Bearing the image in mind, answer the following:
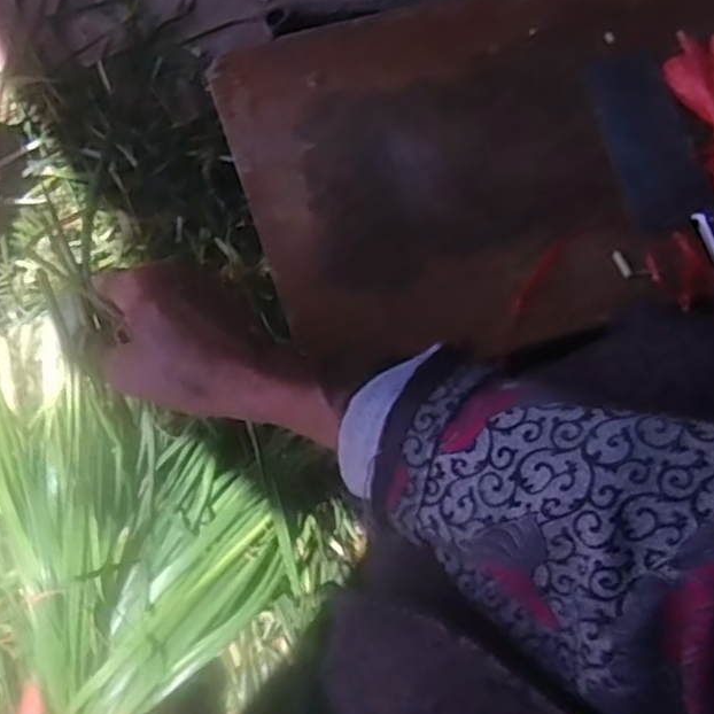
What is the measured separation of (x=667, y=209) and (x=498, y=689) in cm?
47.8

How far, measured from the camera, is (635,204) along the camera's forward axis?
25.41 inches

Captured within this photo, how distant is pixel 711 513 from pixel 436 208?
409 millimetres

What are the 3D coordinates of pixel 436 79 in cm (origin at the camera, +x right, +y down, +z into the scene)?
(7.3, -25.2, 67.8)

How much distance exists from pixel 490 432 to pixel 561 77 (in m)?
0.479

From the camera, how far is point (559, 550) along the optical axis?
0.313m

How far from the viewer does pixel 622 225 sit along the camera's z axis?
2.118 feet

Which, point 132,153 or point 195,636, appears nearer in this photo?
point 195,636

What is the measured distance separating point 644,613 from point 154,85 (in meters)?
0.979

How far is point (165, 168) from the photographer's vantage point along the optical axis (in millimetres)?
951

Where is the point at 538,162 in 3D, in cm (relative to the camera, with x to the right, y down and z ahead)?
(16.3, -17.4, 66.7)

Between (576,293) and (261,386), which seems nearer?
(261,386)

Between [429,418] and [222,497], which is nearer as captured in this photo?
[429,418]

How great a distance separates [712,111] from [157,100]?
705 millimetres

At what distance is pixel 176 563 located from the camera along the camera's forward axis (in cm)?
44.7

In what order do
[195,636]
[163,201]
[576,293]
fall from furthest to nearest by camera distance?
[163,201] > [576,293] > [195,636]

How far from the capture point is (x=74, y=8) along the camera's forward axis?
1090 mm

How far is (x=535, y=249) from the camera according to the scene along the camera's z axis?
0.649 metres

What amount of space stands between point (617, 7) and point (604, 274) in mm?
286

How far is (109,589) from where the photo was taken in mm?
431

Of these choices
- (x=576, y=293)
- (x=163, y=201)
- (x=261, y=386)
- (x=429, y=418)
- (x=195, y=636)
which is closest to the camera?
(x=429, y=418)

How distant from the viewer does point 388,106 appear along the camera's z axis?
665 millimetres

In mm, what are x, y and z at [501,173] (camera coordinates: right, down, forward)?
(129, -163, 663)
